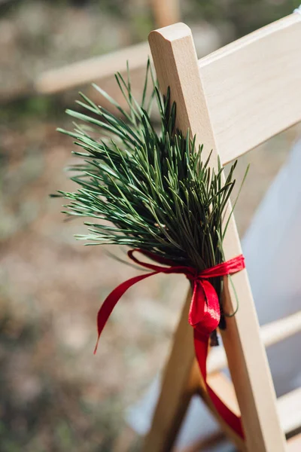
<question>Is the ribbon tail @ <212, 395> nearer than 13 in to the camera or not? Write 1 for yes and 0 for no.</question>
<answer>0</answer>
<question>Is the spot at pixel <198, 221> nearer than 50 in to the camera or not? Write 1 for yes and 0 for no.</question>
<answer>1</answer>
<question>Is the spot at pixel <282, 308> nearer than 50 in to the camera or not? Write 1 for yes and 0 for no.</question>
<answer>1</answer>
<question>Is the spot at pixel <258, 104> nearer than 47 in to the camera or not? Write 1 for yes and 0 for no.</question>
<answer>1</answer>
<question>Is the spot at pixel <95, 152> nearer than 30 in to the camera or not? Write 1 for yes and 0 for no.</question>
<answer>1</answer>
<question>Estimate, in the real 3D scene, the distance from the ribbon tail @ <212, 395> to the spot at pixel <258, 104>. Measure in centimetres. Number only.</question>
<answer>24.0</answer>
